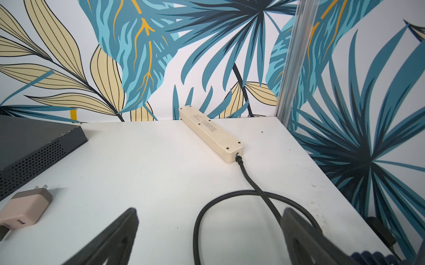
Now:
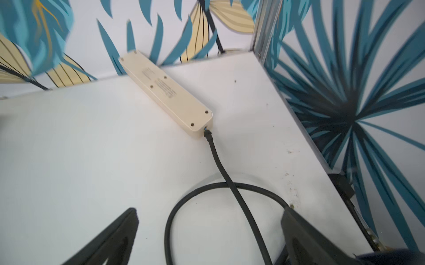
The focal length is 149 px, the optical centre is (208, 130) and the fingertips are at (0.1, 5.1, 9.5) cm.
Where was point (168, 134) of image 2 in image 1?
[206, 157]
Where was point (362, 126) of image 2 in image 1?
[379, 165]
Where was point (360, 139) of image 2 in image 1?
[382, 179]
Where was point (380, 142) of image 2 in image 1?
[400, 177]
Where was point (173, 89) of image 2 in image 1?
[214, 127]
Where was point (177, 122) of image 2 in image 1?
[214, 150]
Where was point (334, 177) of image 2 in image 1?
[368, 219]
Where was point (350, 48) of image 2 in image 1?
[350, 106]
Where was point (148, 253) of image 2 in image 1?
[176, 243]
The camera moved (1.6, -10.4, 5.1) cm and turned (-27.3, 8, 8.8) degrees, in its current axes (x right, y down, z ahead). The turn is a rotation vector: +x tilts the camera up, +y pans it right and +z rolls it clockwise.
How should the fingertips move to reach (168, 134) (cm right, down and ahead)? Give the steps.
In image 1: (206, 157)
Lens distortion: small
Without the rotation = (206, 157) rotated by (27.3, -8, -8.8) degrees = (183, 86)
Disparity in y = 86 - 134 = -48 px
Pixels from centre = 86 - 130 = -44 px
Depth = (focal length × move down - pixels from centre × move ahead) / disparity = (149 × (-10.4) - (-44) × 5.1) / (-48) = (-1549.6 - (-224.4)) / (-48) = -1325.2 / (-48) = 27.6 cm
Right of the camera = (x - centre x) × depth / focal length = (168 - 208) × 27.6 / 149 = -7.4 cm
Down from the camera = (y - centre y) × depth / focal length = (134 - 130) × 27.6 / 149 = 0.7 cm
From the fingertips = (right, down, depth) - fingertips = (-7.4, 0.7, 27.6) - (0.1, 5.1, 9.5) = (-7.5, -4.4, 18.1) cm
Between the fingers? no
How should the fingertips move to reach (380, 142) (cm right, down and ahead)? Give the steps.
In image 1: (400, 177)
Lens distortion: small
Without the rotation = (400, 177) rotated by (27.3, -8, -8.8) degrees = (354, 78)
Disparity in y = 78 - 142 = -64 px
Pixels from centre = 78 - 130 = -52 px
Depth = (focal length × move down - pixels from centre × move ahead) / disparity = (149 × (-10.4) - (-52) × 5.1) / (-64) = (-1549.6 - (-265.2)) / (-64) = -1284.4 / (-64) = 20.1 cm
Right of the camera = (x - centre x) × depth / focal length = (380 - 208) × 20.1 / 149 = 23.2 cm
Down from the camera = (y - centre y) × depth / focal length = (142 - 130) × 20.1 / 149 = 1.6 cm
From the fingertips = (right, down, depth) - fingertips = (23.2, 1.6, 20.1) - (0.1, 5.1, 9.5) = (23.1, -3.5, 10.6) cm
Between the fingers? no
